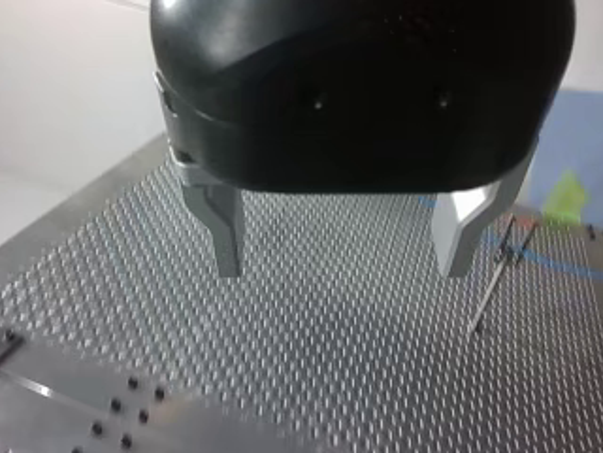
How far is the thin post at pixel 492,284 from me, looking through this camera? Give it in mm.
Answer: 709 mm, roughly.
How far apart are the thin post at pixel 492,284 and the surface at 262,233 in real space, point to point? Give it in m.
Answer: My estimate is 0.327 m.
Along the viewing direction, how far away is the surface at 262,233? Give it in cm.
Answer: It's about 83.9 cm away.
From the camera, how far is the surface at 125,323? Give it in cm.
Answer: Maybe 64.1 cm.
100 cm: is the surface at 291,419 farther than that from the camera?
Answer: No.
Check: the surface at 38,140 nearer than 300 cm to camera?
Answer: Yes.
